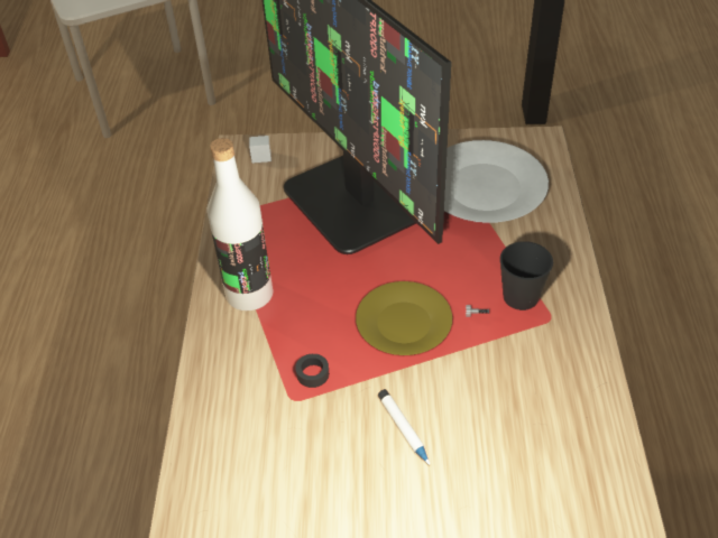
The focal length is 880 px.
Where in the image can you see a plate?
[404, 318]

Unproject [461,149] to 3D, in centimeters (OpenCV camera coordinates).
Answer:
(18.8, -21.8, 160.7)

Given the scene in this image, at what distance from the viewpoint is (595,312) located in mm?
1356

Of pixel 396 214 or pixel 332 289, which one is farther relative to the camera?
pixel 396 214

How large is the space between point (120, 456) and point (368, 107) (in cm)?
123.7

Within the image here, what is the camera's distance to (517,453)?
1192mm

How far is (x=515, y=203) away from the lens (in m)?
1.519

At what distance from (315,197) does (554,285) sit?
17.29 inches

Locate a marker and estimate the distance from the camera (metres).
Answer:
(403, 424), 1.211 metres

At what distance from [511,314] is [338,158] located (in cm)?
46.1

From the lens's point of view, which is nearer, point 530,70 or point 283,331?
point 283,331

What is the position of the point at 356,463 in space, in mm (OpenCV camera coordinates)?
(-4, 263, 1189)

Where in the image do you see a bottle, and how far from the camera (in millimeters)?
(238, 233), 1259 millimeters

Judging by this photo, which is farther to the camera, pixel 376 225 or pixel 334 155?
pixel 334 155

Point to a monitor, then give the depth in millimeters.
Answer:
(367, 116), 1330 millimeters

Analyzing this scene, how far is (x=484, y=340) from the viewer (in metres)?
1.326

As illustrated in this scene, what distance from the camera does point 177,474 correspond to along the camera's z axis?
46.73 inches

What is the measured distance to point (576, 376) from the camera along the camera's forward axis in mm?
1275

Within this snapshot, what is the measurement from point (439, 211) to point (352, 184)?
0.292 meters

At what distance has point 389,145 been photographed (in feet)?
4.288

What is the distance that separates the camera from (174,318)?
2437 millimetres
